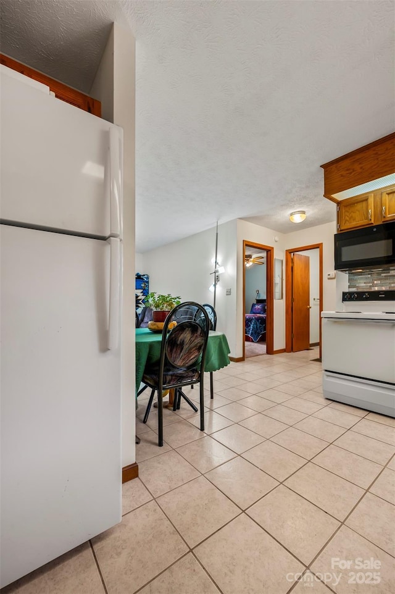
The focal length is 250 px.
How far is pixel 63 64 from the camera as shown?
160 cm

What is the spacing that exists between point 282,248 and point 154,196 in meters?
2.96

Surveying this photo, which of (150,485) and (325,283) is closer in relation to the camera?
(150,485)

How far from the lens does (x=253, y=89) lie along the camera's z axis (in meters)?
1.75

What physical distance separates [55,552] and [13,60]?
236 centimetres

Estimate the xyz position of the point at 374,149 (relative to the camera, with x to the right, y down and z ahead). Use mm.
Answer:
(1676, -1390, 2354)

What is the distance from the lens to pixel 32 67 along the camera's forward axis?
5.36 ft

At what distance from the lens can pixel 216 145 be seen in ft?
7.86

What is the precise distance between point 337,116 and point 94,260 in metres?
2.24

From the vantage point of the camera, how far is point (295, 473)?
4.90 feet

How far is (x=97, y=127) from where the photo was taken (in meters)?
1.02

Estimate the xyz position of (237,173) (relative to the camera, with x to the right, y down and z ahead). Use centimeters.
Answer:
(46, -144, 291)

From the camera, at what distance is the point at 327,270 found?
456 cm

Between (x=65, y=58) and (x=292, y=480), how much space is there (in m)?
2.90

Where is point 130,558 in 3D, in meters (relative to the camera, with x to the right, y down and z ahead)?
(-0.27, 1.05, 1.00)

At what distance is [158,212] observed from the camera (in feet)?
13.6

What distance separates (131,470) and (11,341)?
1089 millimetres

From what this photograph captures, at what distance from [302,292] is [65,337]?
17.4 feet

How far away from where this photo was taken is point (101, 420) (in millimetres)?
1005

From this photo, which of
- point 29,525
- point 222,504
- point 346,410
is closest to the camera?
point 29,525

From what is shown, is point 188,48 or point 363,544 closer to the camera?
point 363,544

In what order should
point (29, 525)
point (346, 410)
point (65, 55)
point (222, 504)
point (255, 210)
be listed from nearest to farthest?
point (29, 525)
point (222, 504)
point (65, 55)
point (346, 410)
point (255, 210)
